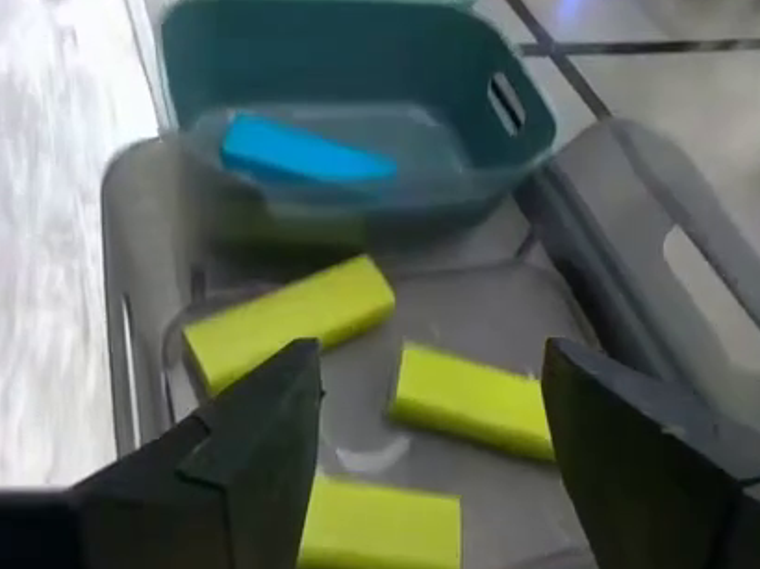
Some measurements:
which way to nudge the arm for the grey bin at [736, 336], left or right right
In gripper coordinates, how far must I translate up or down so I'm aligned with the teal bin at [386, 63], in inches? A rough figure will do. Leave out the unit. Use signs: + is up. 2
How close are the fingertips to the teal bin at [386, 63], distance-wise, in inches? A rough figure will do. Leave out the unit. 9
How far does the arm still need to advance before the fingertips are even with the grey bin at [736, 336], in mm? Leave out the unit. 89
